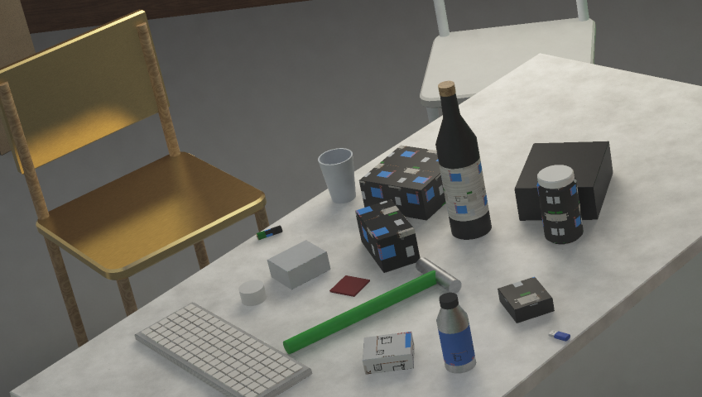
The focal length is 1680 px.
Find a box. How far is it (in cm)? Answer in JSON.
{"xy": [388, 352], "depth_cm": 276.2}
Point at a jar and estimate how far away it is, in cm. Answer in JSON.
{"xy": [560, 204], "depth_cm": 297.2}
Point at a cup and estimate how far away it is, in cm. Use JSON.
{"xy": [338, 174], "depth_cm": 327.1}
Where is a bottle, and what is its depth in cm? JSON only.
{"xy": [455, 335], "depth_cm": 268.8}
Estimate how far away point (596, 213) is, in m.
3.06
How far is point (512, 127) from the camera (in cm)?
346.3
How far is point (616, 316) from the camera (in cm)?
282.0
